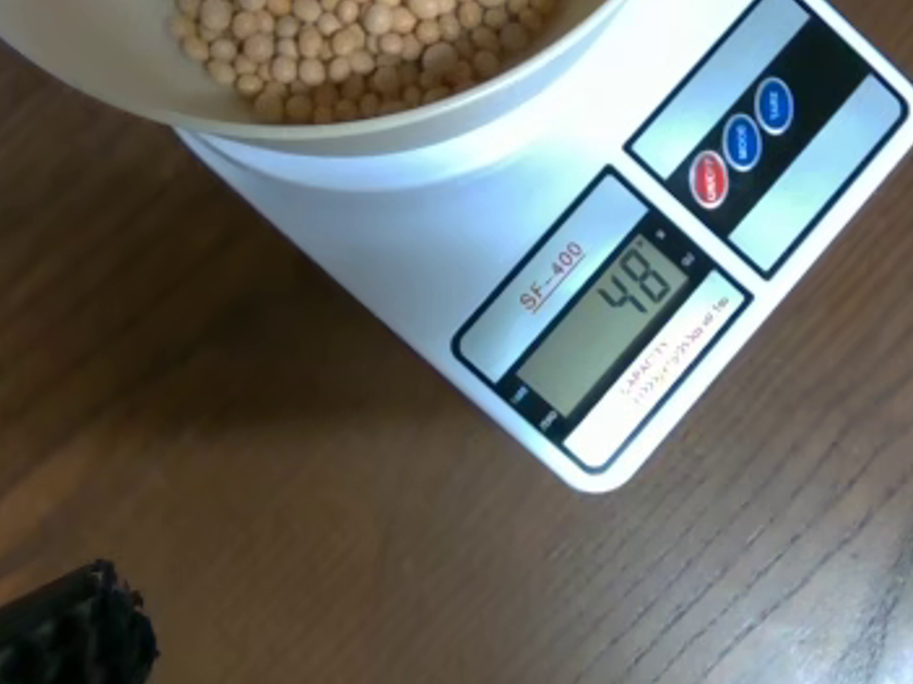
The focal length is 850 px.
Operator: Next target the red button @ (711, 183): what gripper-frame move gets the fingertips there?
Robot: 4.6 centimeters to the right / 0.3 centimeters up / 16.5 centimeters forward.
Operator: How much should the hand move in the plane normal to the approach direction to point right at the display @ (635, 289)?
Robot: 2.4 centimeters to the right / 2.3 centimeters down.
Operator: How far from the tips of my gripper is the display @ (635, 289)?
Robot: 15.2 centimeters.
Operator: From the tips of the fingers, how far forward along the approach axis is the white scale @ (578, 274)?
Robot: 14.8 centimeters.
